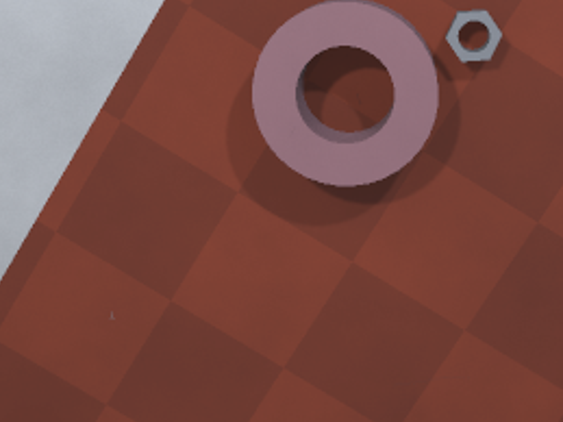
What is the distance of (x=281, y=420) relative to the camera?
366 millimetres

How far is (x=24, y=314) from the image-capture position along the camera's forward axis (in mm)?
368

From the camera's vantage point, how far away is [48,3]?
336 millimetres

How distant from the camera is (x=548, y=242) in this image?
335 millimetres

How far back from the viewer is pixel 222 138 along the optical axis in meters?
0.341

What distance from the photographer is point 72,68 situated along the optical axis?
1.120ft

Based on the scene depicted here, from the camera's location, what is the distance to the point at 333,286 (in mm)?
350

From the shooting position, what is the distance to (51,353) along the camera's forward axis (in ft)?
1.218
